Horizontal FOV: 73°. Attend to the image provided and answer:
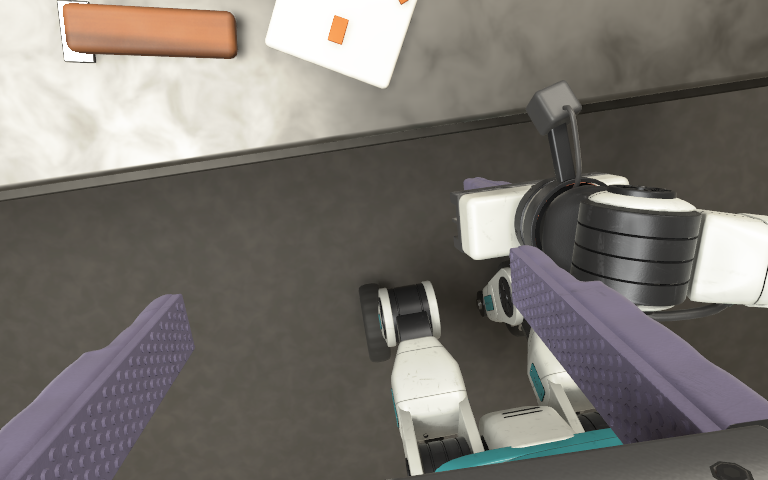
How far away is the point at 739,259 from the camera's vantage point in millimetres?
270

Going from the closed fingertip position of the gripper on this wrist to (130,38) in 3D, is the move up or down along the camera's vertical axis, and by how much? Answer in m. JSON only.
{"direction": "up", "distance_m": 0.221}

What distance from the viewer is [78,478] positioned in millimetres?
121

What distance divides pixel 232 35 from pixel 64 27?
156mm

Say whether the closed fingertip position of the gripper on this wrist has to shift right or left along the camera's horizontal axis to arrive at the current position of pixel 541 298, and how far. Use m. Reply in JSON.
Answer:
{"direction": "right", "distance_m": 0.065}

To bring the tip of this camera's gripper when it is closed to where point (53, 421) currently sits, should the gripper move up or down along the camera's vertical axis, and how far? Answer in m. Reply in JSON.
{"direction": "down", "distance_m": 0.019}

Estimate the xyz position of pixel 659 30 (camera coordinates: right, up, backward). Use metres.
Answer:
(0.315, 0.240, -0.594)

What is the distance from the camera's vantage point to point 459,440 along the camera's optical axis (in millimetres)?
826

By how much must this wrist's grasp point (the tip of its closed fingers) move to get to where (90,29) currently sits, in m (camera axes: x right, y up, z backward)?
(-0.270, 0.226, -0.294)

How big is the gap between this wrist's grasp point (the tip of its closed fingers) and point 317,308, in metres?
1.297

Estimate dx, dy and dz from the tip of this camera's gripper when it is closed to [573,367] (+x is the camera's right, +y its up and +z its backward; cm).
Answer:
(6.8, -1.3, 5.7)

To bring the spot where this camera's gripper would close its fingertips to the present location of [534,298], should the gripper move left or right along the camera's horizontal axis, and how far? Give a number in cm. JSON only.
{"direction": "right", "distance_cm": 6.5}

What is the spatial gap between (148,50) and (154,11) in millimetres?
37

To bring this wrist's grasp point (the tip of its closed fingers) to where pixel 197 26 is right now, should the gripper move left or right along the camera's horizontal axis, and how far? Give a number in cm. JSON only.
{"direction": "left", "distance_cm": 17.3}

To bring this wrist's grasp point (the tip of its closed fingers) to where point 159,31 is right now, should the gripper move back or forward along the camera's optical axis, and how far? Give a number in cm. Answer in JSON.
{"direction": "forward", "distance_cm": 30.6}

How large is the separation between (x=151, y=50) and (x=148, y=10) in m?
0.037

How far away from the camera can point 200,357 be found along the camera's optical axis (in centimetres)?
148.2

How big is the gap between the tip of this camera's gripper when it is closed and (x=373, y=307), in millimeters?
1108

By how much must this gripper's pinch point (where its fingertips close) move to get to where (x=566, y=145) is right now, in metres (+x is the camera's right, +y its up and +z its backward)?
(0.134, 0.086, -0.136)

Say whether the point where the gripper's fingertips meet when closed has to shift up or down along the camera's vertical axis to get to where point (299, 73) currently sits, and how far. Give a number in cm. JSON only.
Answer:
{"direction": "up", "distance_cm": 20.5}
